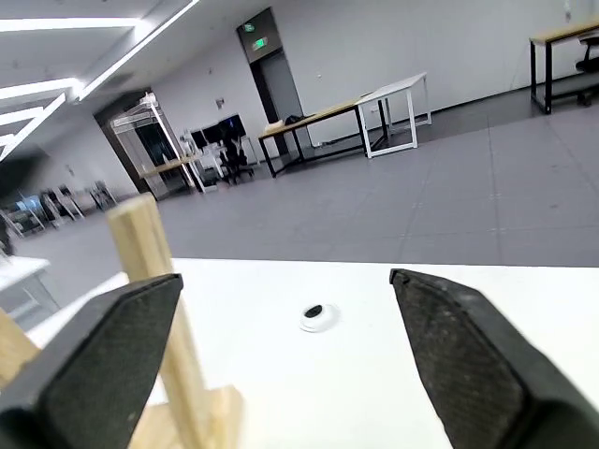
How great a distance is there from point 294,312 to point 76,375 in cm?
35.3

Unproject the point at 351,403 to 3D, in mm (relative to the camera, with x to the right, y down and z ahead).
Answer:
(52, 144, 263)

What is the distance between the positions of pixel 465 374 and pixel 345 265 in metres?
0.392

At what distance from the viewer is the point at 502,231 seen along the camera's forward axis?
1.467 metres

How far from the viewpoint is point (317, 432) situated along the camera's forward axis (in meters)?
0.251

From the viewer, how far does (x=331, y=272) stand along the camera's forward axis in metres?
0.448

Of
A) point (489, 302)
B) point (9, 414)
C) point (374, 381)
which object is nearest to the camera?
point (9, 414)

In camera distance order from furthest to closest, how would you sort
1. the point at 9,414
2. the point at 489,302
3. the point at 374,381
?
1. the point at 374,381
2. the point at 489,302
3. the point at 9,414

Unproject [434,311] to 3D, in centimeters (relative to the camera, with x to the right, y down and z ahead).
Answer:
(3.6, 1.7, 7.4)

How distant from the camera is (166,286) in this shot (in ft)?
0.293

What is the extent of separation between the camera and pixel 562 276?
30.3cm

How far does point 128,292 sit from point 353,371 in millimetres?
266

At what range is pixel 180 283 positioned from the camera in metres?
0.099

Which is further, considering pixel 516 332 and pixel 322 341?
pixel 322 341

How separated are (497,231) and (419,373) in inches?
68.14

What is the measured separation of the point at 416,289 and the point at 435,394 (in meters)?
0.028

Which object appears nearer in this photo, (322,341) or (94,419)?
(94,419)

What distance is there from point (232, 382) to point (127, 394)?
0.289 metres

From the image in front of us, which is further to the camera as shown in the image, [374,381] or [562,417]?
[374,381]

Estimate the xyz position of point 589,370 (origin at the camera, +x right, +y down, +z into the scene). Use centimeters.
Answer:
(23.9, 10.0, 22.5)

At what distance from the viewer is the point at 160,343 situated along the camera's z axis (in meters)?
0.085

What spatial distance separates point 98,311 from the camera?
0.064 metres

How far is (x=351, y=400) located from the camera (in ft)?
0.871
